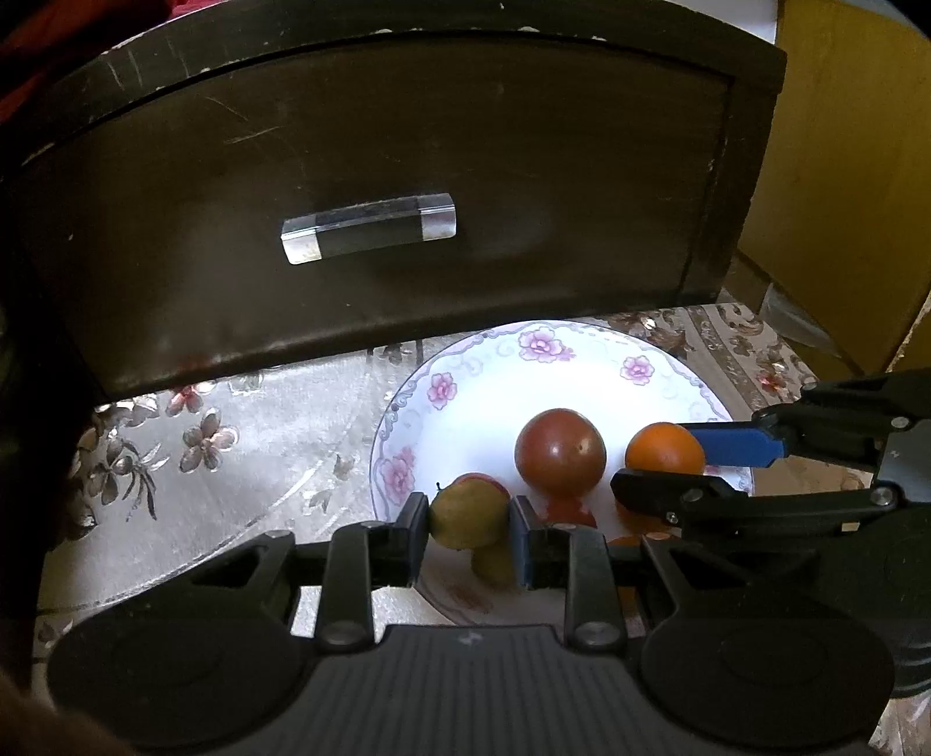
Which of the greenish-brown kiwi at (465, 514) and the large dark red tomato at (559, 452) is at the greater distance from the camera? large dark red tomato
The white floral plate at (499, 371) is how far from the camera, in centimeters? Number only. 24.7
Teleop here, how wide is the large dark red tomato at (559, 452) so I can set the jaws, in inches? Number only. 1.6
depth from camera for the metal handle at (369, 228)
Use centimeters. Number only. 20.4
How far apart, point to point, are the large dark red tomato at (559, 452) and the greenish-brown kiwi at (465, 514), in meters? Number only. 0.059
